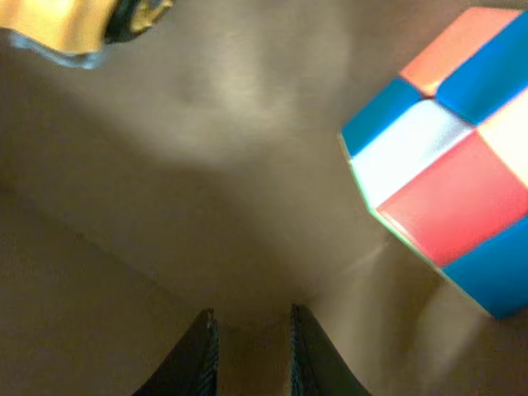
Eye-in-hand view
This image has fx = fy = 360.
* **L/R of the colour cube at (472, 139) w.r.t. gripper:** Right.
* **depth reading for the colour cube at (472, 139):** 2.8 inches.
